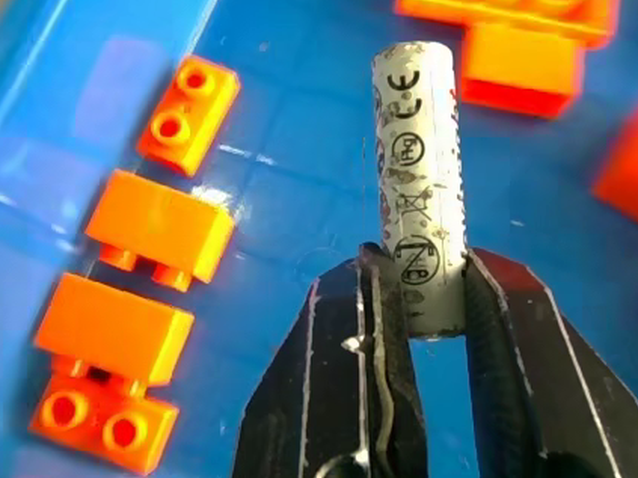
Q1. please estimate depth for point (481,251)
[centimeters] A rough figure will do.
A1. Roughly 9 cm

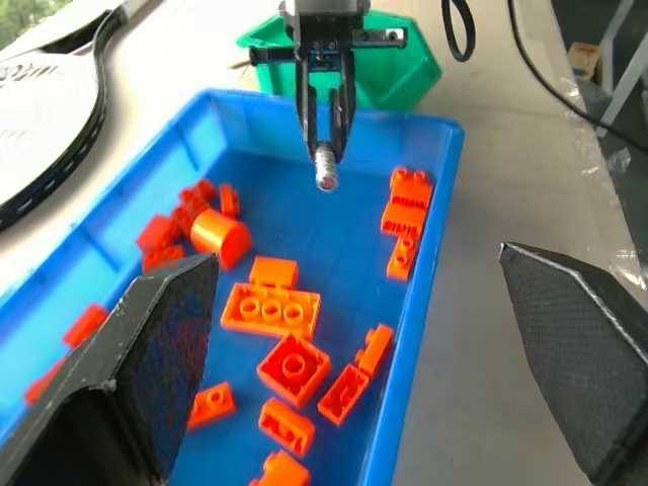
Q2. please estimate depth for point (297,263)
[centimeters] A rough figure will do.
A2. Roughly 29 cm

